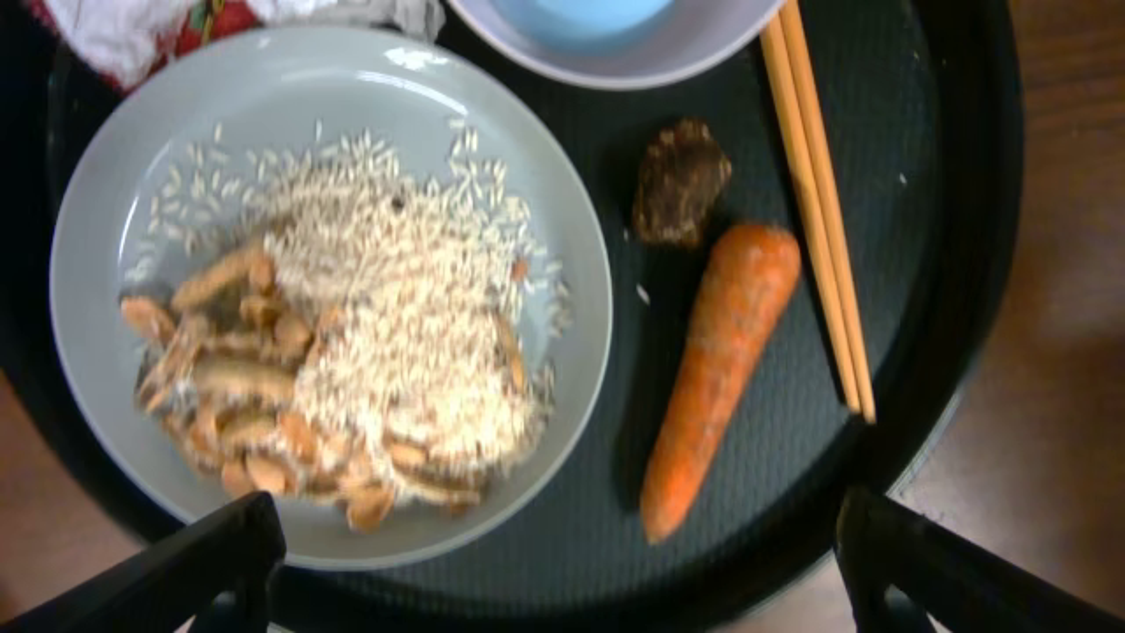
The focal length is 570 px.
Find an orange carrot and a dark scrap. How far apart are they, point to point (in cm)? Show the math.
Orange carrot: at (719, 368), depth ~ 20.2 cm
Dark scrap: at (679, 181), depth ~ 19.5 cm
Gap in the image plane ~ 6.6 cm
Depth gap = 20.2 - 19.5 = 0.7 cm
Total distance = sqrt(gap in the image plane**2 + depth gap**2) = sqrt(6.6**2 + 0.7**2) = 6.6 cm
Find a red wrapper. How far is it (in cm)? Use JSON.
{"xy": [122, 32], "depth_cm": 18.1}
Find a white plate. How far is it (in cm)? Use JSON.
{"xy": [461, 129], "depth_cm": 20.4}
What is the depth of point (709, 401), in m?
0.21
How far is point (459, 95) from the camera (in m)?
0.20
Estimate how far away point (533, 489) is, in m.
0.21
